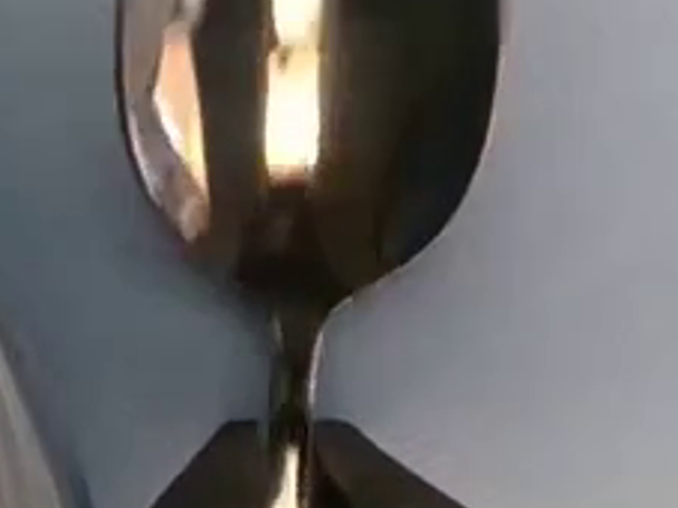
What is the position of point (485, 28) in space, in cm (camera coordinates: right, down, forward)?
(1.3, -2.1, 9.5)

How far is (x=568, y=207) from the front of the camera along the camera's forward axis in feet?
0.335

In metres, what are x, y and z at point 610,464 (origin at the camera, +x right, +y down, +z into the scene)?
(0.030, 0.024, 0.111)

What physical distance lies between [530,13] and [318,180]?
25 millimetres

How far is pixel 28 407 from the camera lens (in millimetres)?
108

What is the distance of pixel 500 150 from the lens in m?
0.100

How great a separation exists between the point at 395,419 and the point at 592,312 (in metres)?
0.024

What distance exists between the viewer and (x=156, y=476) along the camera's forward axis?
0.365 feet

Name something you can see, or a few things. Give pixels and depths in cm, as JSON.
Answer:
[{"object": "spoon", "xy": [300, 10], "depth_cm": 9.2}]

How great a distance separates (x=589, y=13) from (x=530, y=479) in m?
0.051

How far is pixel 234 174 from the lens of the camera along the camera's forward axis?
0.312 feet

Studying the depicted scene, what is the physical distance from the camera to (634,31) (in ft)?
0.318

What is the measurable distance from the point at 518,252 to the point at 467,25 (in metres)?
0.024

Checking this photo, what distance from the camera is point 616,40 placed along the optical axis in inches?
3.82

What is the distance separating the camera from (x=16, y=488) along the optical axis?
110 millimetres
